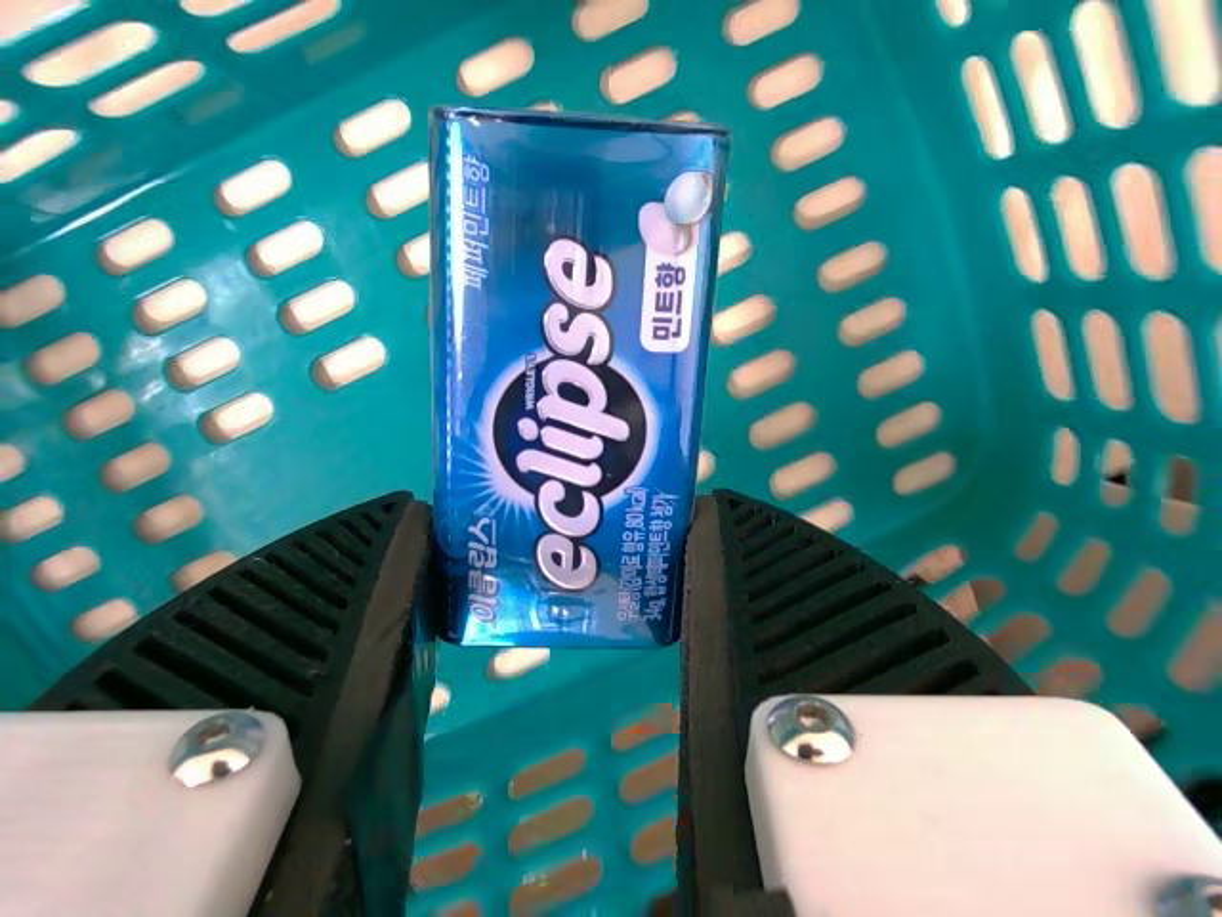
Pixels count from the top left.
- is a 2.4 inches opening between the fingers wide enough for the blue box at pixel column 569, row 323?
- Yes
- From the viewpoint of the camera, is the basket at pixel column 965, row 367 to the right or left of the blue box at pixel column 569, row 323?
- Right
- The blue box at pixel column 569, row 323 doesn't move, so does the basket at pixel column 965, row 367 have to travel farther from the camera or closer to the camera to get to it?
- Closer
